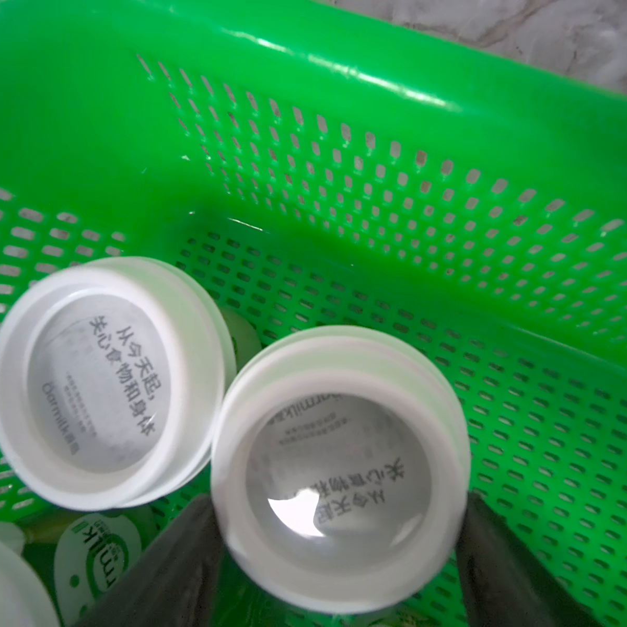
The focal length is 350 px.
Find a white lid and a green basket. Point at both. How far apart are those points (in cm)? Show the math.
White lid: pixel (340, 406), depth ≈ 8.8 cm
Green basket: pixel (602, 251), depth ≈ 9.9 cm
Difference in the image plane ≈ 8.3 cm
Depth difference = 9.9 − 8.8 = 1.1 cm
Distance = √(difference in the image plane² + depth difference²) = √(8.3² + 1.1²) = 8.4 cm
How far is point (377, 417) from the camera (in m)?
0.087
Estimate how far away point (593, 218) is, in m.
0.090
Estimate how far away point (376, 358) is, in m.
0.086
